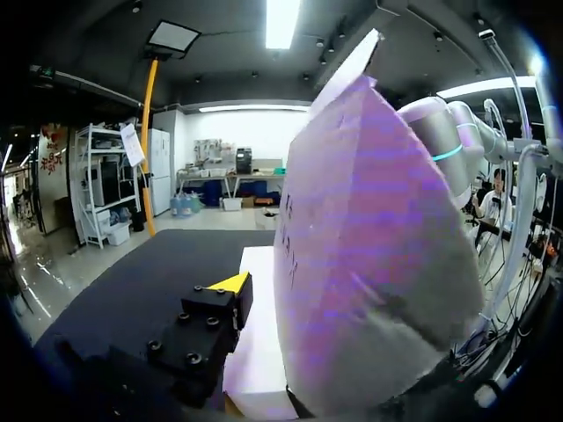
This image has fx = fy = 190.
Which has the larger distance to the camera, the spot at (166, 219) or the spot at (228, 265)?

The spot at (166, 219)

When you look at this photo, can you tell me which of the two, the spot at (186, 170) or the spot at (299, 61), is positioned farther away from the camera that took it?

The spot at (186, 170)

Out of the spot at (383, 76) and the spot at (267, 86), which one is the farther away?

The spot at (267, 86)

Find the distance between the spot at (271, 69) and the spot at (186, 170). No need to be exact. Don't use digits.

Three hundred twenty-two centimetres

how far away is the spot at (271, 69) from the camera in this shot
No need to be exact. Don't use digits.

Three hundred forty-six centimetres

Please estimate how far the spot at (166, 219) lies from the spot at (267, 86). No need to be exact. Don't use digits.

Three hundred eighty-seven centimetres

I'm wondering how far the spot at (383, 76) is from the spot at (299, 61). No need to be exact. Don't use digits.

One hundred ninety-seven centimetres

